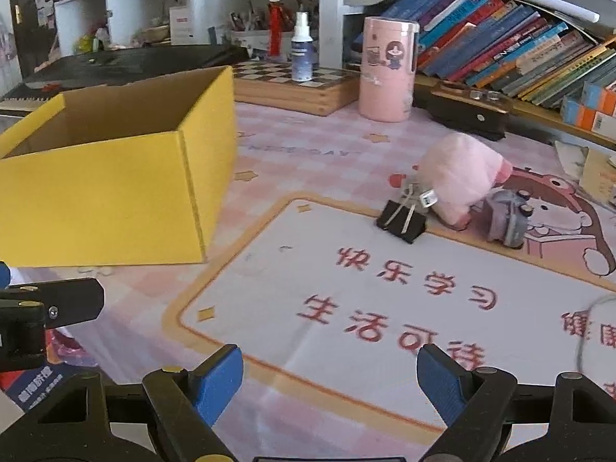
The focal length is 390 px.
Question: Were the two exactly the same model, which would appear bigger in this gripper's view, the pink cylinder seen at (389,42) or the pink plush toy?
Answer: the pink plush toy

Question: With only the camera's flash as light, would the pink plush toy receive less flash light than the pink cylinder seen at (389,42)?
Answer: no

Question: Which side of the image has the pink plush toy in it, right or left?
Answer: right

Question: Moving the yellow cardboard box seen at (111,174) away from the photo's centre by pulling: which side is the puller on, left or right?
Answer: left

